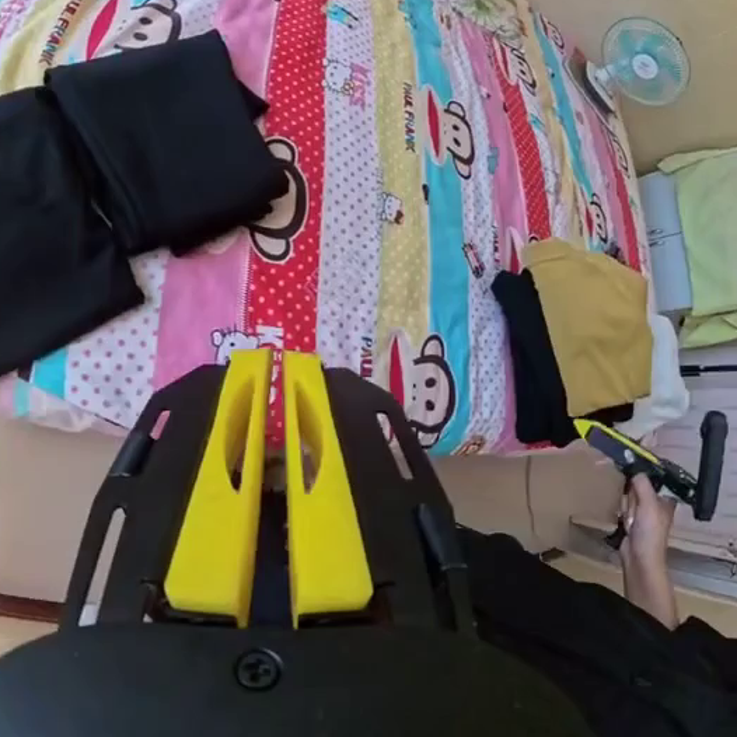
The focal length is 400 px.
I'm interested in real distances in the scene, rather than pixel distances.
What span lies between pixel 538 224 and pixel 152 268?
2.357 ft

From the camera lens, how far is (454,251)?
605 mm

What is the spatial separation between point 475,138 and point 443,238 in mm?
265

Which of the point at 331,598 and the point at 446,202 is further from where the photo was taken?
the point at 446,202

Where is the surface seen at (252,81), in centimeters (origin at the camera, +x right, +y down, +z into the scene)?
(-13.8, -39.2, 43.8)

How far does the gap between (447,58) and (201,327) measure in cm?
74.8

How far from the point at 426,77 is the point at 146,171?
0.558m

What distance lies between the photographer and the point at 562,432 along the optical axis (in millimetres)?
600

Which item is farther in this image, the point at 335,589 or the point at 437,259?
the point at 437,259

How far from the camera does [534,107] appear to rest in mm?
826

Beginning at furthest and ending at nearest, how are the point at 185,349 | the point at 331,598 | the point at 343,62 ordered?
1. the point at 343,62
2. the point at 185,349
3. the point at 331,598

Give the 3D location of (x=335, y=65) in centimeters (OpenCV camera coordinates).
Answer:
(-2.8, -47.2, 51.1)

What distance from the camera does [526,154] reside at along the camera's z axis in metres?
0.762

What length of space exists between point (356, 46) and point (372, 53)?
30 mm

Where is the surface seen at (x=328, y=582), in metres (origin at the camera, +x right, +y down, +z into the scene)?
(-0.006, 0.038, 0.065)

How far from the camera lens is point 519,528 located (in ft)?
4.979

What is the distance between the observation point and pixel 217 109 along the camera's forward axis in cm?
37.4

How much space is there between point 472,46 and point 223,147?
2.419ft

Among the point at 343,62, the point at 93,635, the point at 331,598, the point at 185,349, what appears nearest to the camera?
the point at 93,635

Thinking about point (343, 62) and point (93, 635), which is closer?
point (93, 635)

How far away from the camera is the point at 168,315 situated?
370mm

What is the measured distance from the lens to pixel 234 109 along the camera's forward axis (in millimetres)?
384

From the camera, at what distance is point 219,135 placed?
37.2 centimetres
